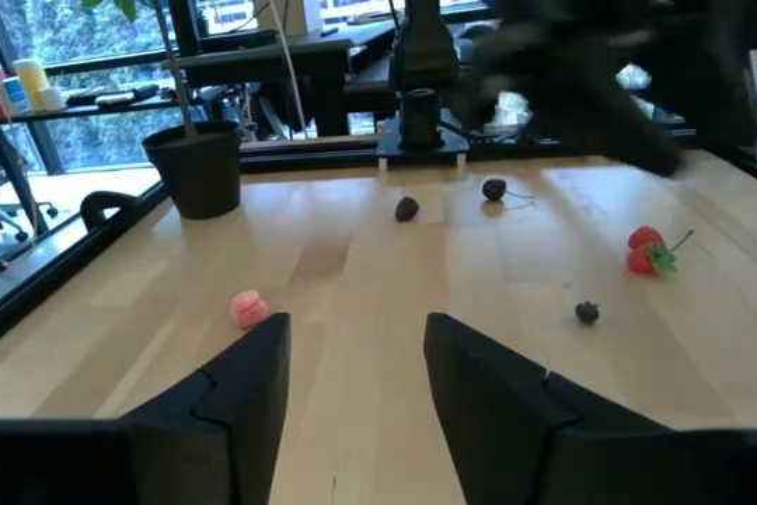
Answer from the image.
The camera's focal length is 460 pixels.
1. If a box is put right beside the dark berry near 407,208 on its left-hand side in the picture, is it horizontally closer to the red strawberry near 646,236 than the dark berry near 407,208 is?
no
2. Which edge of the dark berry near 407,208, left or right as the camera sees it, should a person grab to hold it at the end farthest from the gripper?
right
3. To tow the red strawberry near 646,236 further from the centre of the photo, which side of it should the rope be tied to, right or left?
right
